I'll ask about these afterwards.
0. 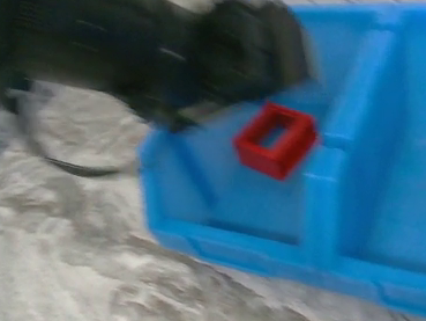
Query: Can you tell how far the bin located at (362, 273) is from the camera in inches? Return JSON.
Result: {"estimate_in": 11.2}
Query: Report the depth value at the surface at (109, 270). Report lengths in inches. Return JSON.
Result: {"estimate_in": 17.2}
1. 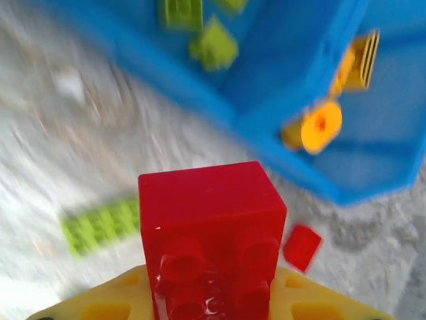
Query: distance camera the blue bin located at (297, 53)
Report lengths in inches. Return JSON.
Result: {"estimate_in": 8.5}
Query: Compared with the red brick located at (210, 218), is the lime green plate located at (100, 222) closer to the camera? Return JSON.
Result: {"estimate": false}
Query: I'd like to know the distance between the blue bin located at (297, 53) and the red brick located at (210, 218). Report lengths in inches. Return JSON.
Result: {"estimate_in": 7.1}
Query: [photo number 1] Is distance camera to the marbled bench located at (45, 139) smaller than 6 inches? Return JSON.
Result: {"estimate": false}
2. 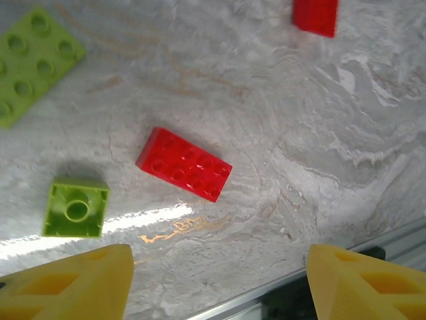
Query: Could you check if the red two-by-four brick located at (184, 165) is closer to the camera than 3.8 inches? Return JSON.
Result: {"estimate": false}
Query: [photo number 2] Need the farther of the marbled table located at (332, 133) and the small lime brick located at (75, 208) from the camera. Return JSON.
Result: {"estimate": "marbled table"}
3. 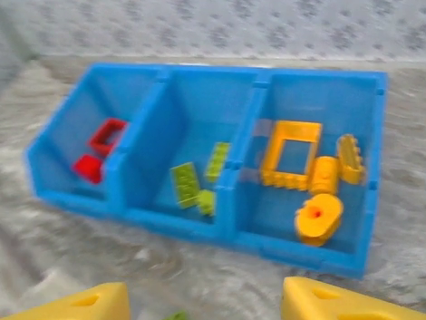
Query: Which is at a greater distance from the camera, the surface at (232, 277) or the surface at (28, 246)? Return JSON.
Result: {"estimate": "surface at (28, 246)"}
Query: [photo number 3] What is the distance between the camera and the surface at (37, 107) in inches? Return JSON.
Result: {"estimate_in": 29.5}
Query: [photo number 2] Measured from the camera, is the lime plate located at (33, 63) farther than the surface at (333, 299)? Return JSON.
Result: {"estimate": true}
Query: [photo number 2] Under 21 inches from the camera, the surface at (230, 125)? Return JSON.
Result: {"estimate": true}
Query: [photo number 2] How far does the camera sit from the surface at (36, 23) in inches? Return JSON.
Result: {"estimate_in": 5.6}
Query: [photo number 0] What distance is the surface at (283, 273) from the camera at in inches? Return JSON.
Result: {"estimate_in": 12.9}
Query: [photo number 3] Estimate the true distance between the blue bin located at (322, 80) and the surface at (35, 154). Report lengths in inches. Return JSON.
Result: {"estimate_in": 16.3}
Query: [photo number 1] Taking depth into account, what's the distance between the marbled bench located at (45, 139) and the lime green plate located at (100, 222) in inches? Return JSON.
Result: {"estimate_in": 3.0}
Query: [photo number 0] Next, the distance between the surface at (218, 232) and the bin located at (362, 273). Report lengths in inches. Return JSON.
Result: {"estimate_in": 4.6}
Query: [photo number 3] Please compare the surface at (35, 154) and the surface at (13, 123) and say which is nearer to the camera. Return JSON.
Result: {"estimate": "surface at (35, 154)"}
